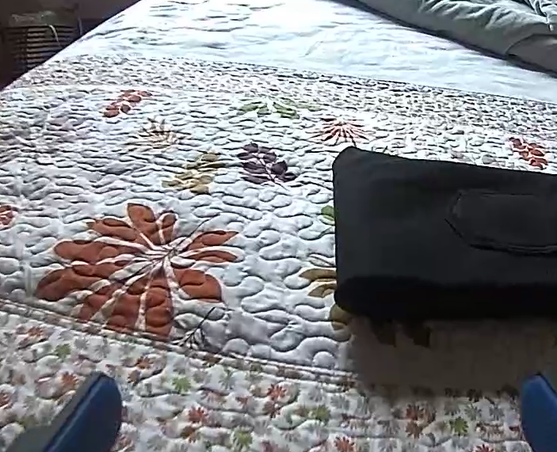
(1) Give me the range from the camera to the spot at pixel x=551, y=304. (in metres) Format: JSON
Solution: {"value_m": 0.368}
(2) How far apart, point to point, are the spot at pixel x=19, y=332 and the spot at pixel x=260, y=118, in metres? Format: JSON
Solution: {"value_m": 0.437}
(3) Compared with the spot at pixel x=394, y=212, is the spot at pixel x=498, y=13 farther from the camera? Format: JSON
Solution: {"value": true}
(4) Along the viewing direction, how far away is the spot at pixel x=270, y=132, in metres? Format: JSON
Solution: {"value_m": 0.636}
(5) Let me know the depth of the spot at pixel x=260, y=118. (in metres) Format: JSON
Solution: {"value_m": 0.672}
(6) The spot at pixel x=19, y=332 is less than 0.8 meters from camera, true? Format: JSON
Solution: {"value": true}
